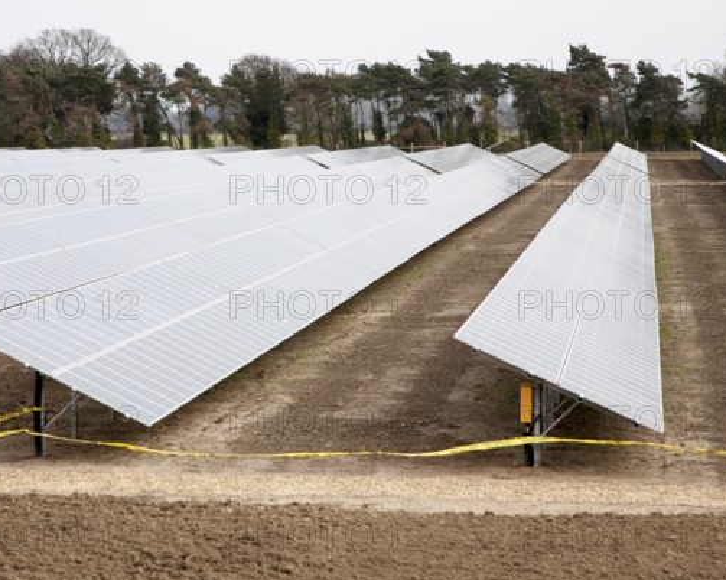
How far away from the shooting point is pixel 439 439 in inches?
568

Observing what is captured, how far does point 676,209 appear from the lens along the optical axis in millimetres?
41636

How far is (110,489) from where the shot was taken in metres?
12.4

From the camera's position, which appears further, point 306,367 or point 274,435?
point 306,367

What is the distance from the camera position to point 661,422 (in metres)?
12.8

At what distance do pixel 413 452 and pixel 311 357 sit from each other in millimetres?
5591

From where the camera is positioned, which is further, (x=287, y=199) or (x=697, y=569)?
(x=287, y=199)

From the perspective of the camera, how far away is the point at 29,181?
30.0m

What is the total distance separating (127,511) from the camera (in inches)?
449

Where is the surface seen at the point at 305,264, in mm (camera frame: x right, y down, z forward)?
(-1336, -585, 22963)

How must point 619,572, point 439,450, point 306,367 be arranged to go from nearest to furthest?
point 619,572
point 439,450
point 306,367

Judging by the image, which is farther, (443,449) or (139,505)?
(443,449)

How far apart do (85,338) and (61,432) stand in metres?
1.58

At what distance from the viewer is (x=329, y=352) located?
19.4 metres

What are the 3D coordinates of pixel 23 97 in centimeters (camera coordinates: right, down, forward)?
(-2694, -1531, 7893)

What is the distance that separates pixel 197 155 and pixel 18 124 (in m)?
29.5

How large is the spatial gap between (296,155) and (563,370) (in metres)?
52.7

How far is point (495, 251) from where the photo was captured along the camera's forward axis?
3185cm

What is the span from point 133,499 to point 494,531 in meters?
4.35

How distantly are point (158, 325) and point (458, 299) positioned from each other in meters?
9.88

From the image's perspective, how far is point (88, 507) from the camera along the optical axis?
1155 cm

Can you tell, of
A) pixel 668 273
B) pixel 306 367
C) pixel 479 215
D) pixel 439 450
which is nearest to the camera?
pixel 439 450

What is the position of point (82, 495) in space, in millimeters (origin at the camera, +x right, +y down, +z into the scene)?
(-3381, 2484, 12004)
